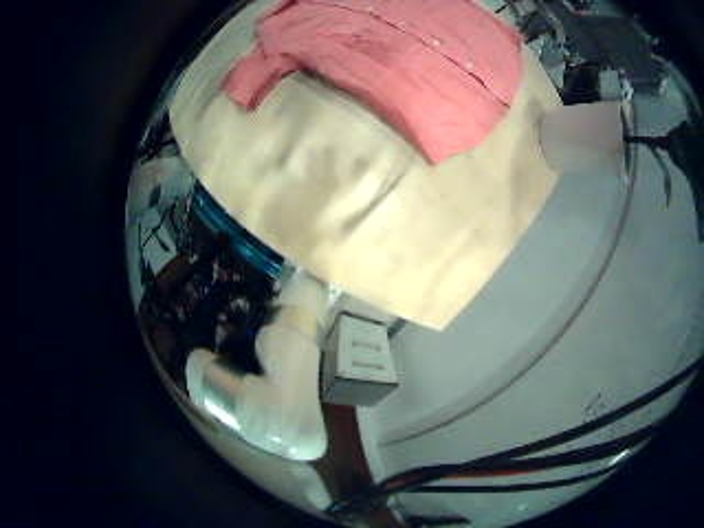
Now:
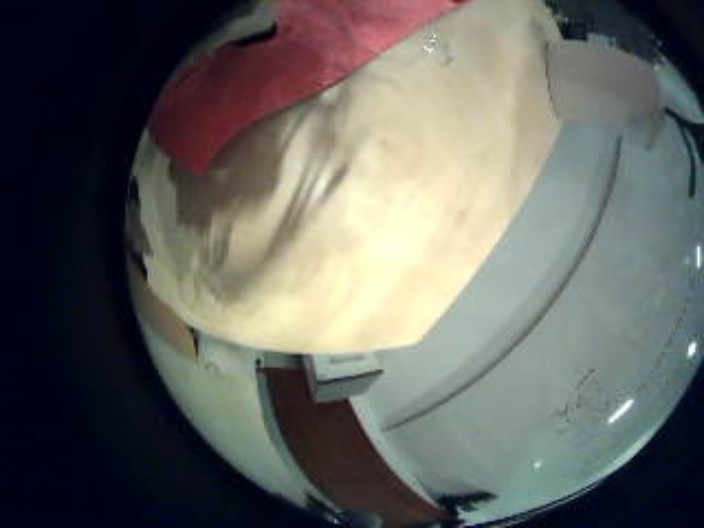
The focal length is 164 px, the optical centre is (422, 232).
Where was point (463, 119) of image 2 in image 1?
[479, 183]
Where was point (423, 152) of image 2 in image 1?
[459, 198]
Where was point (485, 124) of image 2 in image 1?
[491, 183]
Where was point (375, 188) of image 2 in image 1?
[438, 211]
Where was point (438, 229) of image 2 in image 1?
[465, 237]
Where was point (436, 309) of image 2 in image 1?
[461, 298]
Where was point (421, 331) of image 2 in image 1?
[447, 316]
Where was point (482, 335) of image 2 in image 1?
[500, 357]
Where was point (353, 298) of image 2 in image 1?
[416, 265]
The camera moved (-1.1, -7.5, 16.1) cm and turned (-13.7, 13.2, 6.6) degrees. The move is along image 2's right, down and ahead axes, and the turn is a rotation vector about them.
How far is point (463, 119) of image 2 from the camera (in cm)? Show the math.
Match in image 1: (479, 183)
Lens distortion: too large to triangulate
Depth ≈ 13.1 cm
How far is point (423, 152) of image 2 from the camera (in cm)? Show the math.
Match in image 1: (459, 198)
Lens distortion: small
Without the rotation = (459, 198) rotated by (13.7, -13.2, -6.6) degrees = (415, 153)
Parallax in x = 415 − 423 = -8 px, too small to triangulate
Depth ≈ 12.8 cm
